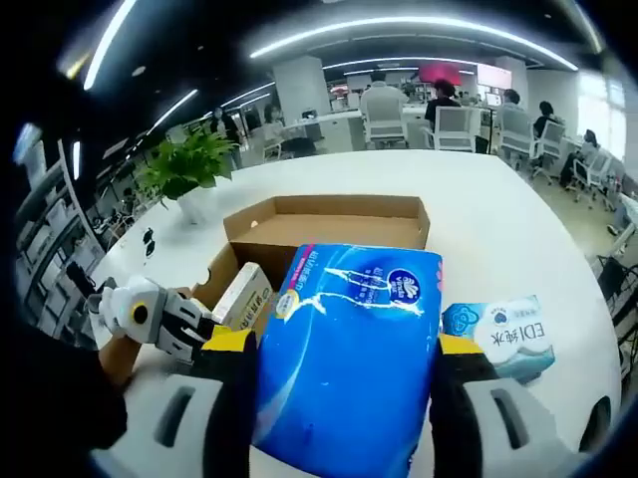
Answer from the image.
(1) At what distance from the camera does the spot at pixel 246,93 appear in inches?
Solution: 133.5 in
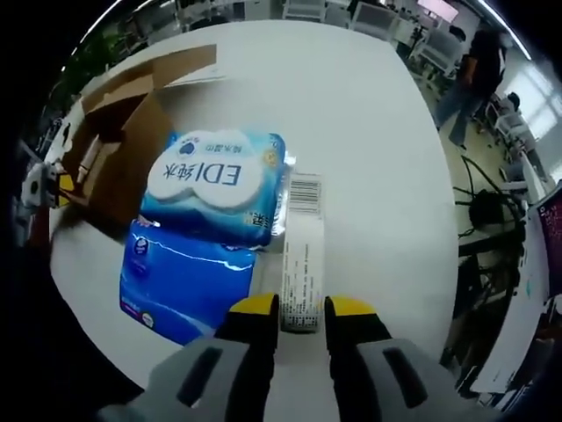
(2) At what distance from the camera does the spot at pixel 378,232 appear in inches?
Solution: 7.5 in
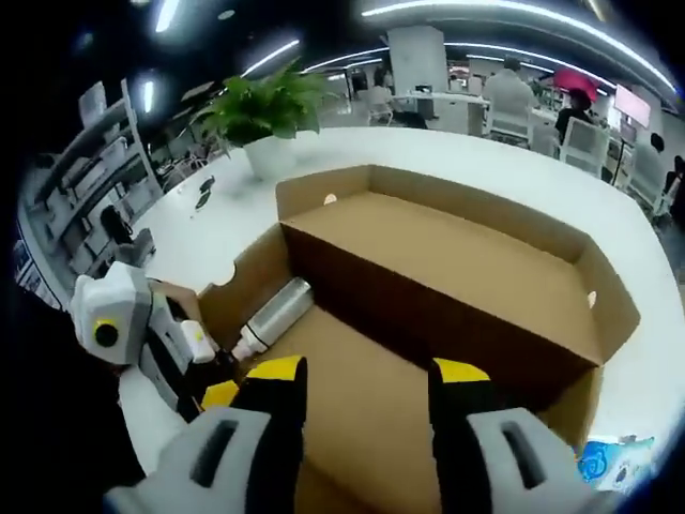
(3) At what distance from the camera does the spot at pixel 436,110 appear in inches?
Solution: 88.2 in
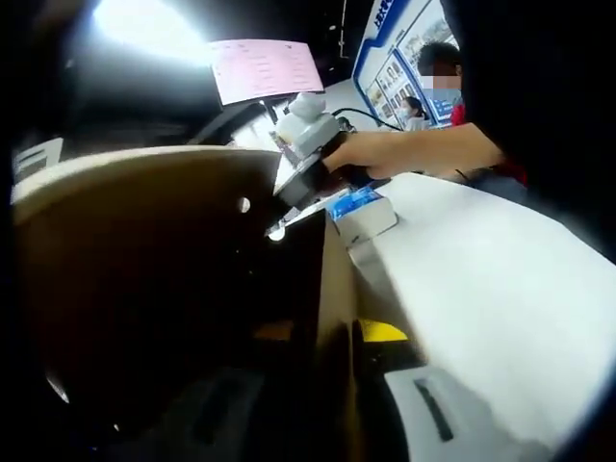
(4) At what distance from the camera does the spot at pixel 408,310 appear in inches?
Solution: 6.4 in
